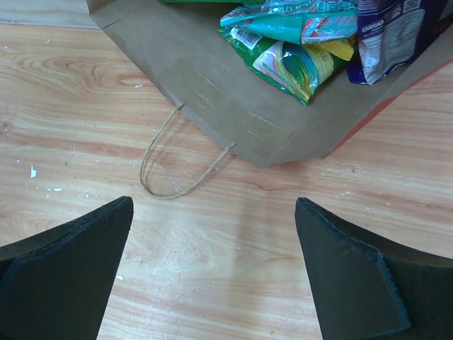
Query: Sideways, where's the purple packet located at (389, 32) compared to the fingertips (mm)? Reply in plain English.
Result: The left-right offset of the purple packet located at (389, 32) with respect to the end effector is 153 millimeters to the right.
Query: Sideways, where's the green packet located at (290, 65) compared to the fingertips (mm)? Reply in plain English.
Result: The left-right offset of the green packet located at (290, 65) with respect to the end effector is 73 millimeters to the right.
Query: Distance between end-effector fingertips and the brown lip located at (212, 85) (mm)? Reply in plain English.
Result: The brown lip located at (212, 85) is located 190 millimeters from the end effector's fingertips.
